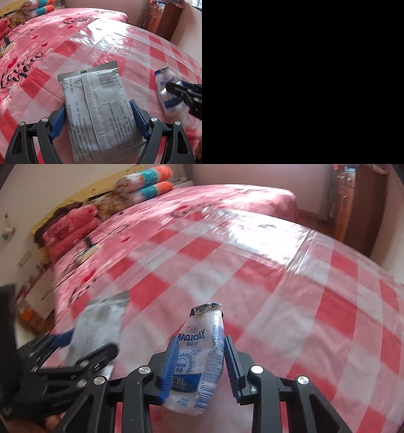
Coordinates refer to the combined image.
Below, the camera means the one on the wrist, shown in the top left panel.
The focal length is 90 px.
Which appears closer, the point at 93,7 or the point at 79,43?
the point at 79,43

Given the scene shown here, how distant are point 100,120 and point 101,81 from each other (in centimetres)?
4.9

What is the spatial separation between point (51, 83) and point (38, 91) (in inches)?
1.17

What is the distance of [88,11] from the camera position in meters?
0.903

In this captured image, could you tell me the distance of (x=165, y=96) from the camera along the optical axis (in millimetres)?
119

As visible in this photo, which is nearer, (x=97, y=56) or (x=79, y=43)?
(x=97, y=56)

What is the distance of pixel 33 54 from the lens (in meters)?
0.331

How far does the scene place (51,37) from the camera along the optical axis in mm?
421

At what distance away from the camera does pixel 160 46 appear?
25.2 cm

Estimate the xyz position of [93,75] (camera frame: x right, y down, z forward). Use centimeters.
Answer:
(-1.0, -0.9, 12.2)

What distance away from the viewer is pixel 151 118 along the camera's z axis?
0.071 m

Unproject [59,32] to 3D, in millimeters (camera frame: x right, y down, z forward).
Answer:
(-256, -306, 455)

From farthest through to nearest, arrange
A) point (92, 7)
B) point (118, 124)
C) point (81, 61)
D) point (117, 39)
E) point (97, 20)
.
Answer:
point (92, 7) → point (97, 20) → point (117, 39) → point (81, 61) → point (118, 124)

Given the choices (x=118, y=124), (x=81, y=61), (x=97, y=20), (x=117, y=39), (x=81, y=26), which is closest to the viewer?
(x=118, y=124)

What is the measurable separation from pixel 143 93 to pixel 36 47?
0.518m

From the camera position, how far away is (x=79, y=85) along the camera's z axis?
113mm

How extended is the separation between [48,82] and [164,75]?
203 millimetres

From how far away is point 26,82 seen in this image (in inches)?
5.16

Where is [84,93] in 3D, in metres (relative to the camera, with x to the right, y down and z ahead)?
(-0.020, 0.014, 0.107)

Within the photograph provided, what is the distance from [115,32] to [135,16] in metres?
2.275

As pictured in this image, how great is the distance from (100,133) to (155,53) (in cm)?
24.8

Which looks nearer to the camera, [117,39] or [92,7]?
[117,39]

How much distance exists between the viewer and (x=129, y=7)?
1.583 meters
